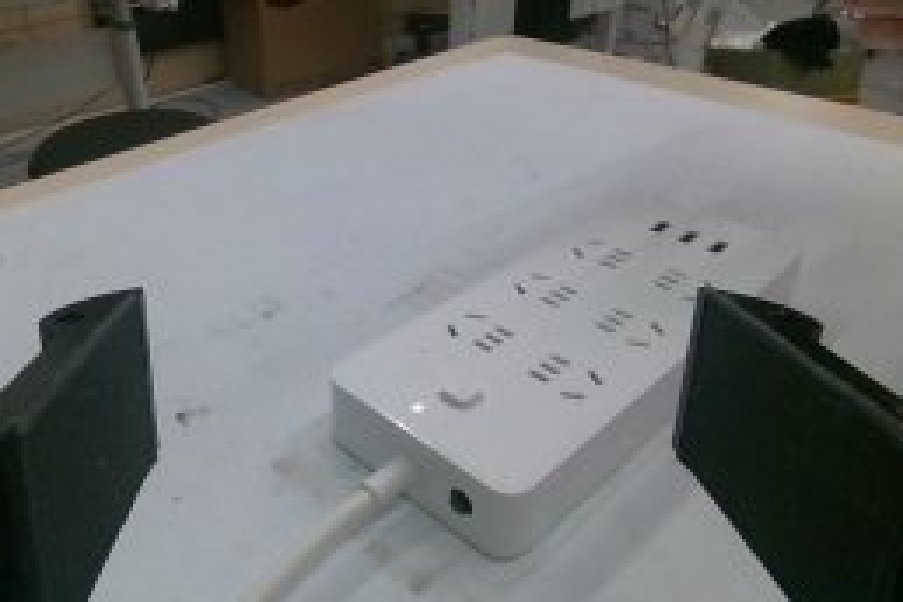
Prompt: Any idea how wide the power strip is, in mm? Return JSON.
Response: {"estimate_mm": 90}

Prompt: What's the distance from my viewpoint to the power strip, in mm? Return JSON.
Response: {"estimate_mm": 262}

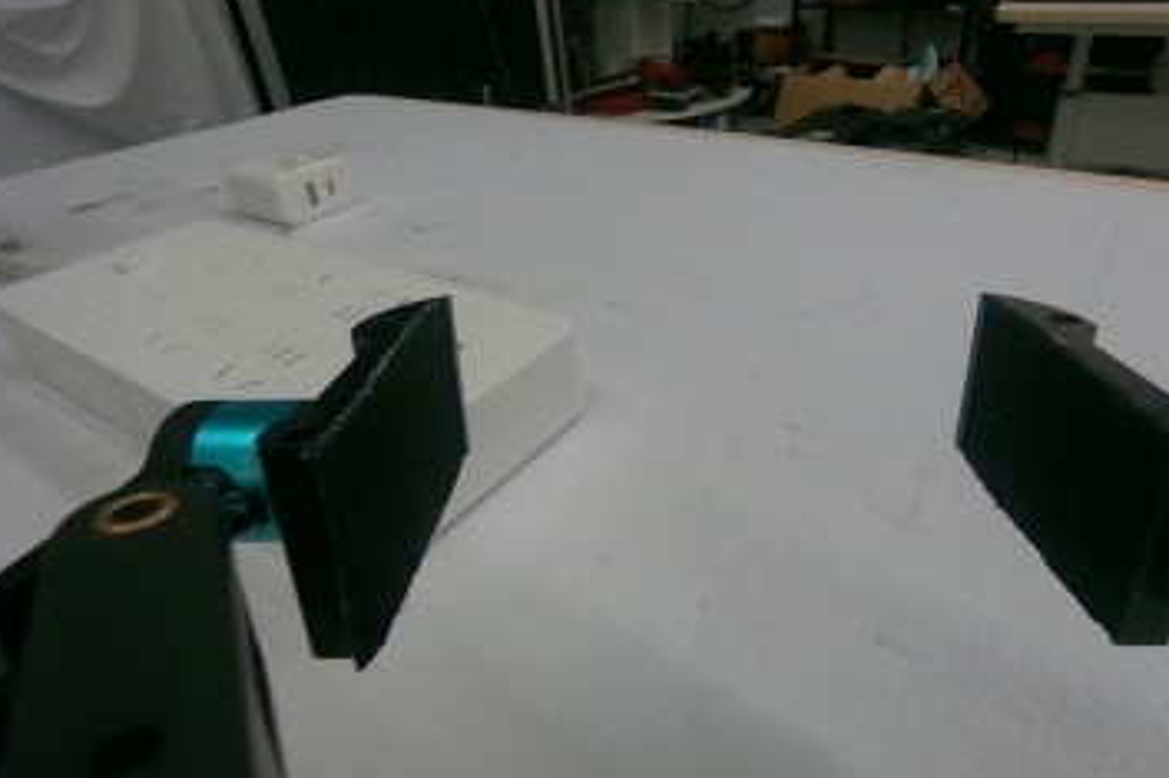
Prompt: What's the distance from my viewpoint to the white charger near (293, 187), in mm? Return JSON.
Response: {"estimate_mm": 378}

